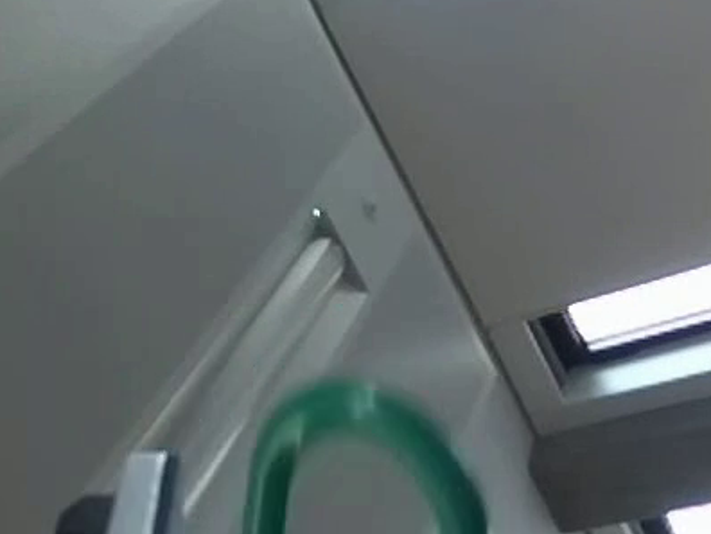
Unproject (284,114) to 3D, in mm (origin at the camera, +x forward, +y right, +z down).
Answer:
(2350, -138, -287)

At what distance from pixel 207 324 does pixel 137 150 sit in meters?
0.29

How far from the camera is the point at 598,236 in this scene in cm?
371.3

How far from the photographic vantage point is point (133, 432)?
1709 millimetres

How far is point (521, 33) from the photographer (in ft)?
11.52

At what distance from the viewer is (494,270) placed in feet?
12.70

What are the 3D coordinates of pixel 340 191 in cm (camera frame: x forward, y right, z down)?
(244.8, -3.4, -14.7)

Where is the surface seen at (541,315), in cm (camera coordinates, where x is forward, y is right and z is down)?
(389.1, 57.4, 15.6)

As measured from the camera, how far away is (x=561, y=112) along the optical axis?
11.743 ft

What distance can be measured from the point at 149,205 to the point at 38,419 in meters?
0.45

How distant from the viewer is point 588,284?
3.80 meters

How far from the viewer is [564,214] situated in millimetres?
3713

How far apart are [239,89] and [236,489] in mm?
756

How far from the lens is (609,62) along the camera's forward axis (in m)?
3.47

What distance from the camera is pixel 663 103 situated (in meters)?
3.48
